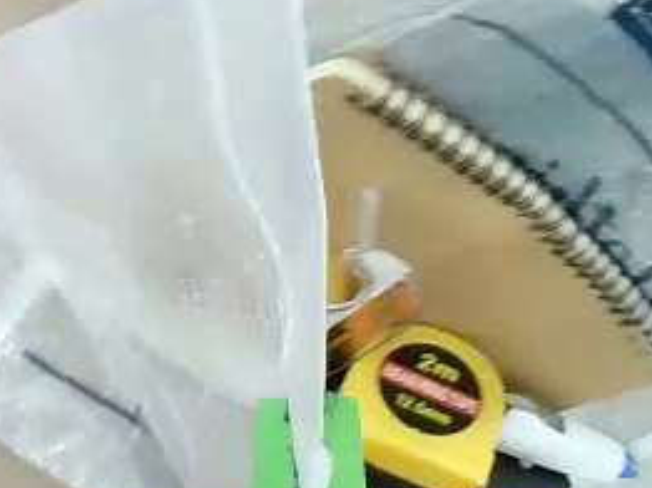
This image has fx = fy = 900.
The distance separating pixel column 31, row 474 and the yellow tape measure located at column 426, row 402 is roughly 15.7 cm.
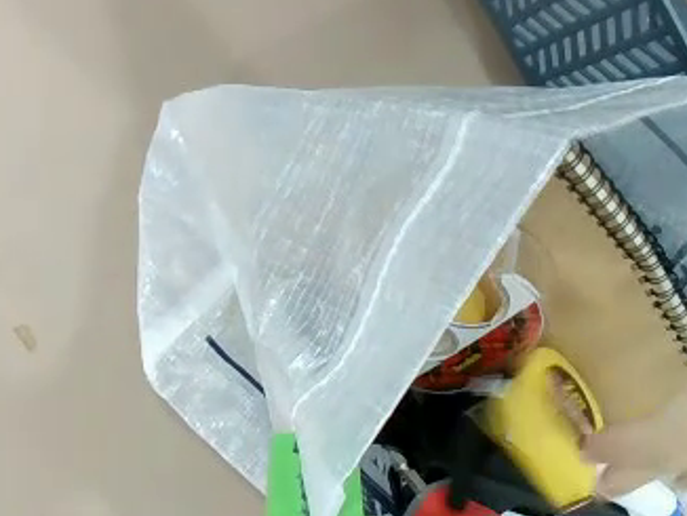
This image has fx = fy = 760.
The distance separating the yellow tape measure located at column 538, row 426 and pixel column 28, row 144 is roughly 25.2 cm.
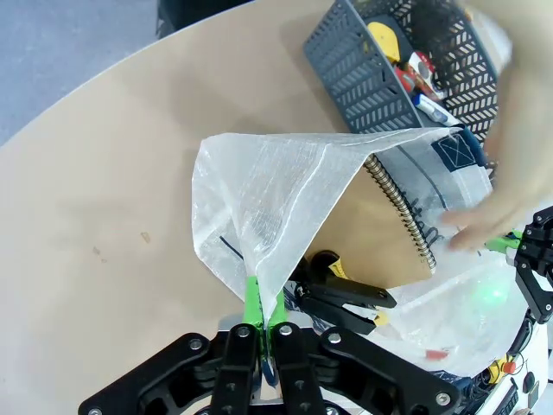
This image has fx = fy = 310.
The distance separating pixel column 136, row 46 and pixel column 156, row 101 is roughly 107.6 cm.
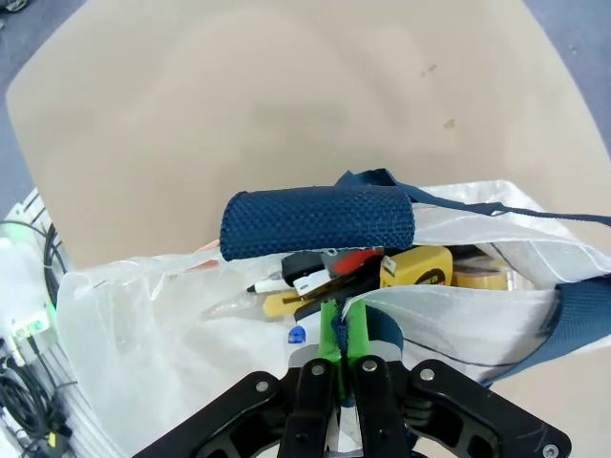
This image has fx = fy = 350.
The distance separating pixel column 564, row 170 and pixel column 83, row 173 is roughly 57.9 cm.
